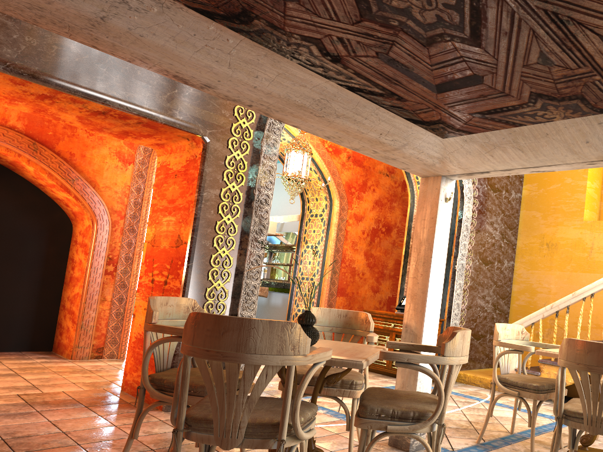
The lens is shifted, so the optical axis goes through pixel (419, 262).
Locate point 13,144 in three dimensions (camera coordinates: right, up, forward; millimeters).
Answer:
(-5191, 1485, 6340)

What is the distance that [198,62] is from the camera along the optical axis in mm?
2655

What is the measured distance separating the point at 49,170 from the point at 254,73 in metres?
5.56

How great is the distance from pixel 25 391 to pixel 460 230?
601cm

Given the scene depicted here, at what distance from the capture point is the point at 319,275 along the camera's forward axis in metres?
10.5

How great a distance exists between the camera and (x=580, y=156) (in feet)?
11.7

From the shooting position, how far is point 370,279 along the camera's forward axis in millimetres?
11332

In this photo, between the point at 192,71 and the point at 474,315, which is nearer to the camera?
the point at 192,71

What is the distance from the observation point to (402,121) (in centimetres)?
350

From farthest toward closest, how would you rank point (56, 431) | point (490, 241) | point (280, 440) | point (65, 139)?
point (490, 241) > point (65, 139) > point (56, 431) > point (280, 440)

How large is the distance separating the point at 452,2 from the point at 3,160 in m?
7.36

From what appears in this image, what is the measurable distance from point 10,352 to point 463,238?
6.77m

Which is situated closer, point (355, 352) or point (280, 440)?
point (280, 440)

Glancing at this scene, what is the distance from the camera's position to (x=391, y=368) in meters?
8.31

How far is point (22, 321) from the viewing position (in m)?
7.17

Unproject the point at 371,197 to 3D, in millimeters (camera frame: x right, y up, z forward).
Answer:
(-1158, 1446, 11239)

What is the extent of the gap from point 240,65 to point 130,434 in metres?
2.38

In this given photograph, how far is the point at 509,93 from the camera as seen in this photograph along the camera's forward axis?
287cm

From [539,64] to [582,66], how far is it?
0.21 m

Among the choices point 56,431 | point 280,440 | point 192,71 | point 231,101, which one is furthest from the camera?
point 56,431

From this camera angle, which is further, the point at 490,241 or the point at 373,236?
the point at 373,236

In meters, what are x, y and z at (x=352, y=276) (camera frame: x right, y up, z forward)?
(-1.52, -0.33, 10.91)

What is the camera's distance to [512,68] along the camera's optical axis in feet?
8.43
